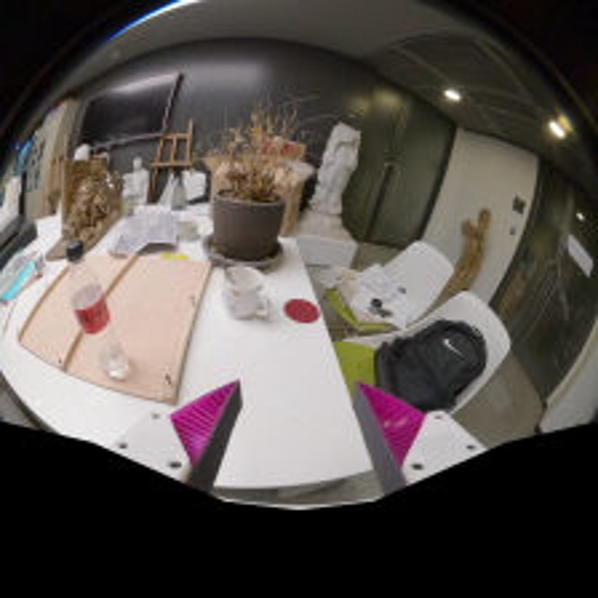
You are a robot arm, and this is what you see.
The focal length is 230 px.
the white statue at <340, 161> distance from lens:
2.002 m
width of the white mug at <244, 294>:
0.084 m
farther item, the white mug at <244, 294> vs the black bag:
the black bag
